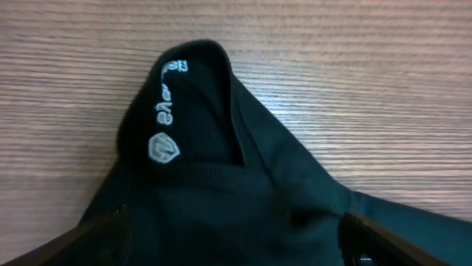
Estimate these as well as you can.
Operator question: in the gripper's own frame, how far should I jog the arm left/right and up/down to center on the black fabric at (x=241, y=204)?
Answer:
Right 0.4 centimetres; down 3.7 centimetres.
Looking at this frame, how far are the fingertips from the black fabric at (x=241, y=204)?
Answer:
Roughly 6.1 centimetres.
